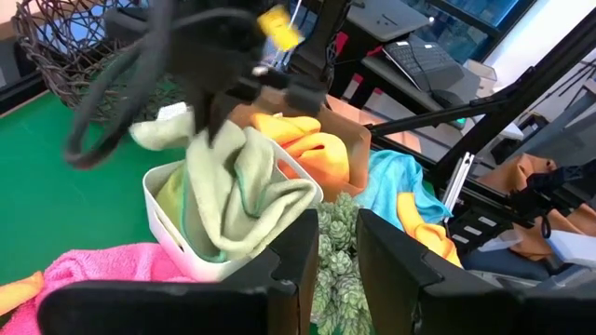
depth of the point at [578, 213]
It's about 105 centimetres away.

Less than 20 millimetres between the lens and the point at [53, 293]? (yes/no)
no

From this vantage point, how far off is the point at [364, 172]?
Somewhere near 51 centimetres.

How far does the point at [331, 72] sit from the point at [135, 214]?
~40 centimetres

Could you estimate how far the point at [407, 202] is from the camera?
About 53 centimetres.

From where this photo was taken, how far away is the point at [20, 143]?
Looks like 38 centimetres.

